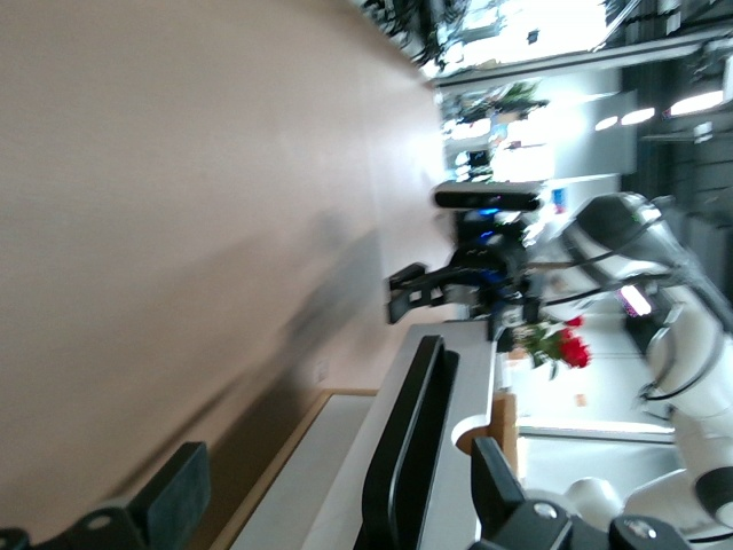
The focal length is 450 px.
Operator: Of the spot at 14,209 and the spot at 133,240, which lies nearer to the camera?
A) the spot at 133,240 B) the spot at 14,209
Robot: B)
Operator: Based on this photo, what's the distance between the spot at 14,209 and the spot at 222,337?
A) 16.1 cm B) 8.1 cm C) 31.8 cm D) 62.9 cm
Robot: A)
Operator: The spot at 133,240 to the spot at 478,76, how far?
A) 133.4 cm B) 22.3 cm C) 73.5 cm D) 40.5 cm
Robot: A)
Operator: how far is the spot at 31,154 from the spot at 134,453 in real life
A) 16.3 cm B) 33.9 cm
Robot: A)
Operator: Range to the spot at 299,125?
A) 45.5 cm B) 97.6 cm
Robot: A)
